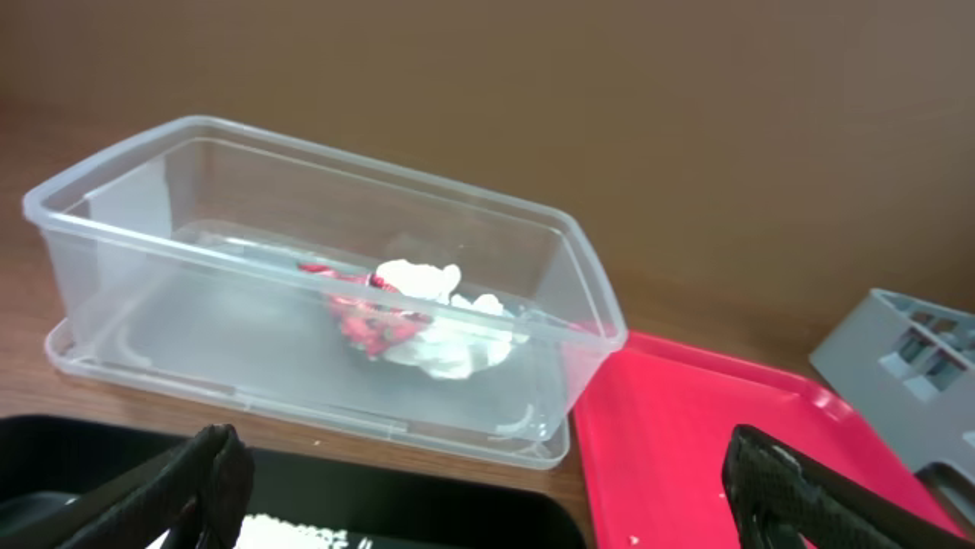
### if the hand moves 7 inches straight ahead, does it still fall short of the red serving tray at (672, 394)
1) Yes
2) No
1

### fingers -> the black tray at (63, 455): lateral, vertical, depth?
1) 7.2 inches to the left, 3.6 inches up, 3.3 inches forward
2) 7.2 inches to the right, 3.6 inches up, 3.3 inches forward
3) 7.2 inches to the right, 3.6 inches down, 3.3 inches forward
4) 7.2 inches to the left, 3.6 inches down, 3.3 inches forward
4

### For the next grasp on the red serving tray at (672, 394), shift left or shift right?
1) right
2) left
1

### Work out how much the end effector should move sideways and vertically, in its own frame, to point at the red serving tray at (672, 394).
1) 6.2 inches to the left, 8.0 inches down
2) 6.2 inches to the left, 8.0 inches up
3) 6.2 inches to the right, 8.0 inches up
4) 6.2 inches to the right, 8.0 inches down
4

